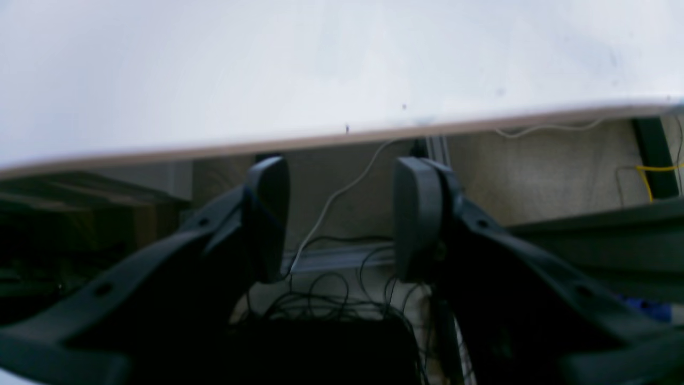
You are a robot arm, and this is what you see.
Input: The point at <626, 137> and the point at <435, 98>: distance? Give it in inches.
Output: 41.9 in
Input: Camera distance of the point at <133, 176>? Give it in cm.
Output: 78.0 cm
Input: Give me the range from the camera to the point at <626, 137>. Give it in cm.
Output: 86.9 cm
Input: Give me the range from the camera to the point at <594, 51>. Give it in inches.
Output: 6.4 in
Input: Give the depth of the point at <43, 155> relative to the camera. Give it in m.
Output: 0.203 m
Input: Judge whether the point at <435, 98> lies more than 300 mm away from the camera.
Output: nope
